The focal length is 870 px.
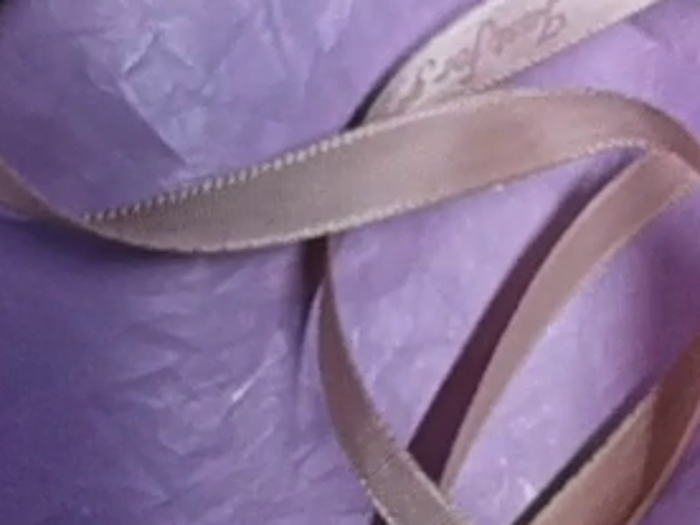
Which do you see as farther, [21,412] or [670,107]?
[670,107]

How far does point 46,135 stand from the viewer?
83 millimetres

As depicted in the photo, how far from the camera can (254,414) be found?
0.090 metres

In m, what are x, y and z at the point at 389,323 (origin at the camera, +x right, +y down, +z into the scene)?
(0.004, 0.007, 0.094)

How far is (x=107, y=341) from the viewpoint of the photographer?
0.085 meters

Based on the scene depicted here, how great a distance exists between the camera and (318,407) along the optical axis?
0.092 meters

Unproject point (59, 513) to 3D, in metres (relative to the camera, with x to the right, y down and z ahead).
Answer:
(-0.031, 0.027, 0.086)

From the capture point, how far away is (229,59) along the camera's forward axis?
3.41 inches

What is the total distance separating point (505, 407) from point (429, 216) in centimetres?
2.3

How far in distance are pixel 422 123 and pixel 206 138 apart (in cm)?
2.3

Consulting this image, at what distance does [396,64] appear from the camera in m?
0.094

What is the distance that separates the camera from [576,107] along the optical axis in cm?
9.9

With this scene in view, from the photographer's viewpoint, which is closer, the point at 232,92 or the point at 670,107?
the point at 232,92

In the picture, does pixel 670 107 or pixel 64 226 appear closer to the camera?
pixel 64 226

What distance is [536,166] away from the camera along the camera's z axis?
0.321 ft

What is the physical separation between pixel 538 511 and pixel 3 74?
75 mm

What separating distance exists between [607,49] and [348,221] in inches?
1.78

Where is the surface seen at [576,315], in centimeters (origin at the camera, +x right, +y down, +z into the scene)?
(2.7, 0.6, 10.0)

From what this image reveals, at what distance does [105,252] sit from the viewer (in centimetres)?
8.5
